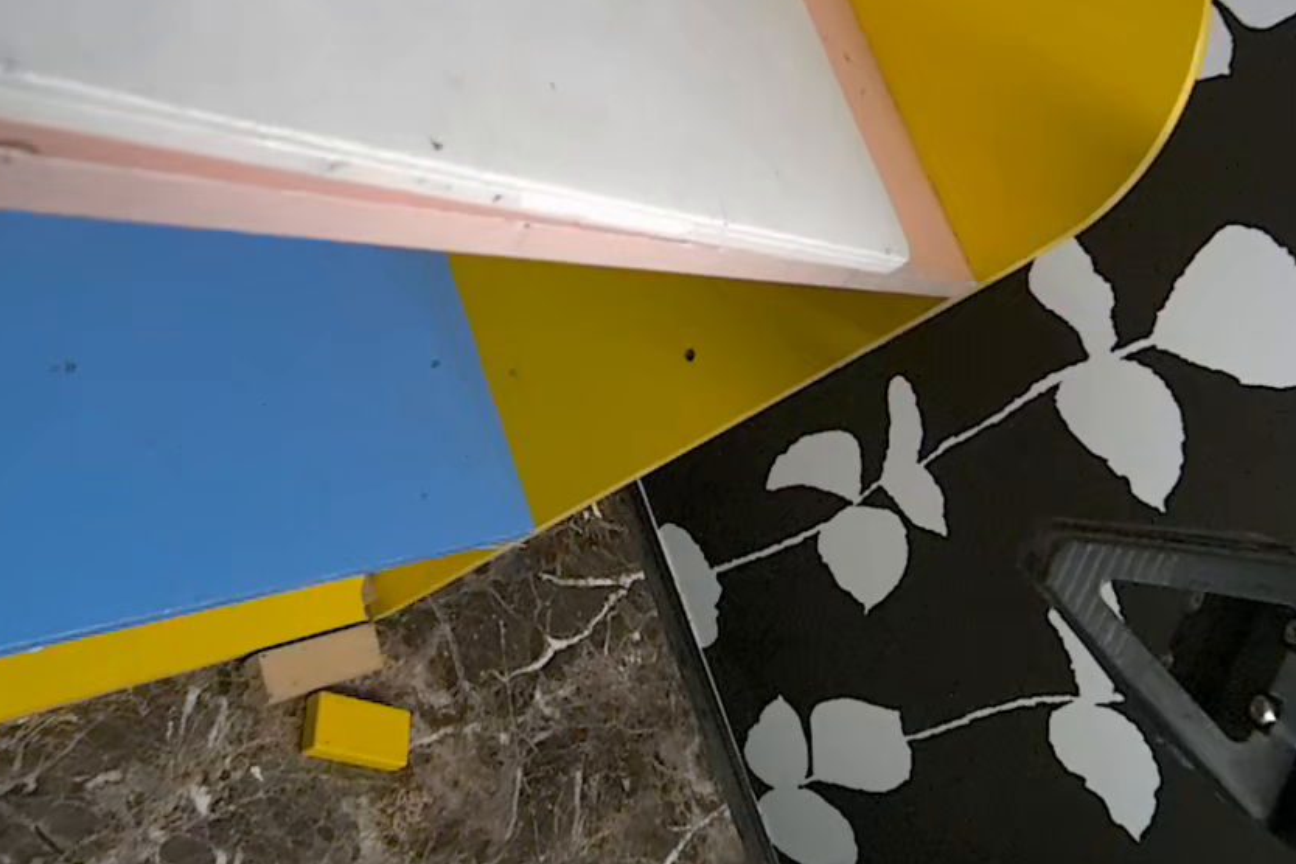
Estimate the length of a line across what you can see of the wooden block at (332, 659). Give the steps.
Real span ≈ 6.4 cm
Opposite edges: (263, 679), (380, 646)
Span in the image = √((380 - 263)² + (679 - 646)²) = 122 px
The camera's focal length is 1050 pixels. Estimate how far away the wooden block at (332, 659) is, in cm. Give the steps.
Depth = focal length · real span / span in the image = 1050 · 6.4 / 122 = 55.1 cm
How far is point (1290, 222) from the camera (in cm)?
68.8
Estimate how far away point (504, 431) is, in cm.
56.9
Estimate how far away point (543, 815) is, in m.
0.663
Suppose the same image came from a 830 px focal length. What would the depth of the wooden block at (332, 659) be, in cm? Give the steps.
Depth = focal length · real span / span in the image = 830 · 6.4 / 122 = 43.5 cm
